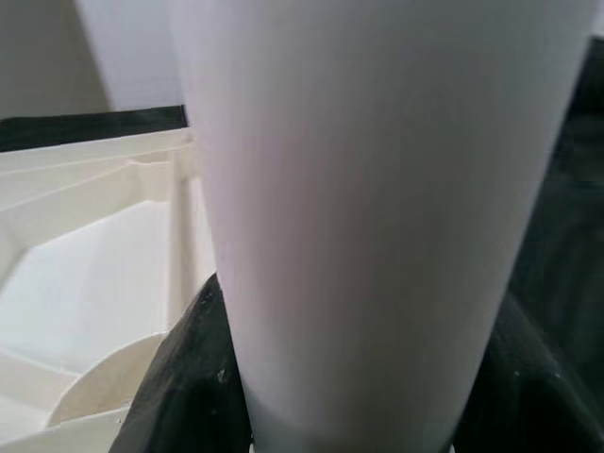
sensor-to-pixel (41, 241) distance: 23.0 centimetres
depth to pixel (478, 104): 4.5 centimetres
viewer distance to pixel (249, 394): 6.1 centimetres
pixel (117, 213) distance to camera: 24.2 centimetres
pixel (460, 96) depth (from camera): 4.4 centimetres
